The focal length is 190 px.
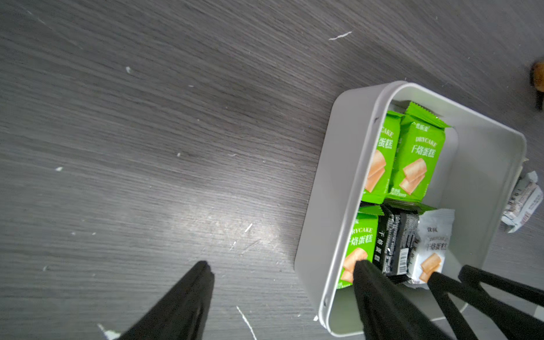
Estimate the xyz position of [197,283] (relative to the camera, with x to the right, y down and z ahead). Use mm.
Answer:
(-33, 47, 88)

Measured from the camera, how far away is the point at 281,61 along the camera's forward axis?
0.15 meters

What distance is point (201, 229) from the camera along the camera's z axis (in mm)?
161

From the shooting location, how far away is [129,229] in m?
0.15

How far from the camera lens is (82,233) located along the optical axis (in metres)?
0.14

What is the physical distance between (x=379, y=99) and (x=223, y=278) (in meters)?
0.18

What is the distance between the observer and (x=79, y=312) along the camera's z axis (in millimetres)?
149

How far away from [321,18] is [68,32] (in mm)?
167

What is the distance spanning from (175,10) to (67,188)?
0.424 ft

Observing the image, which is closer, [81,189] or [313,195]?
[81,189]

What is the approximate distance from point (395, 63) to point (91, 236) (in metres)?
0.28

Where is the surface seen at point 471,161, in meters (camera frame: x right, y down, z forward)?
(0.226, -0.009, 0.214)

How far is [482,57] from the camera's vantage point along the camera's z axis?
0.21 meters

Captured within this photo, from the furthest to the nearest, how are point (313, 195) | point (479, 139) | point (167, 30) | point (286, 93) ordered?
point (479, 139) > point (313, 195) > point (286, 93) > point (167, 30)

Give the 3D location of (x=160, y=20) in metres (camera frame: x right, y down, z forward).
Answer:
(-0.072, -0.090, 0.124)

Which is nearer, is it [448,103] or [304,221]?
[448,103]

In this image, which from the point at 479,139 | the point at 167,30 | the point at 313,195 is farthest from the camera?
the point at 479,139

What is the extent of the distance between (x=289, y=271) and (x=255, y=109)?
0.493 feet

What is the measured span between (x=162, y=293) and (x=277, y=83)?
18.5cm

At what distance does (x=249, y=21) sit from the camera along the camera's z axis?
5.43 inches

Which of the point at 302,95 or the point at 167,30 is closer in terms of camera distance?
the point at 167,30

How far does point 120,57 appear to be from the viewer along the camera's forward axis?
0.12 metres

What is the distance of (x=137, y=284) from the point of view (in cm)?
15.6
